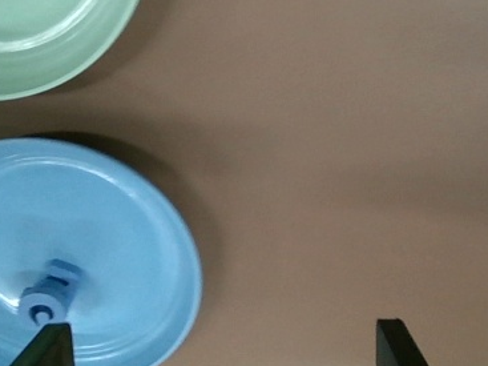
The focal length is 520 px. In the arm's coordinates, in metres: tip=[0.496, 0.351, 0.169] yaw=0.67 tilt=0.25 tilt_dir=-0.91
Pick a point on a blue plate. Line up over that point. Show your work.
Blue plate: at (44, 258)
Going straight down, the gripper lands at: (241, 137)
Offset right in the image: about -0.133 m
Offset up in the image: about -0.083 m
Image right, in the arm's axes = (cos(yaw), sin(yaw)) = (cos(0.67), sin(0.67)) = (0.784, 0.621)
Image up, in the arm's axes = (-sin(yaw), cos(yaw)) = (-0.621, 0.784)
Move = offset right * image right + offset up * image up = -0.133 * (0.784, 0.621) + (-0.083) * (-0.621, 0.784) = (-0.053, -0.148) m
Goal = tip + move = (0.496, 0.351) + (-0.053, -0.148) = (0.443, 0.203) m
Length of the move = sqrt((-0.053)^2 + (-0.148)^2) = 0.157 m
Lined up before moving (within 0.02 m)? 0.157 >= 0.02, so no
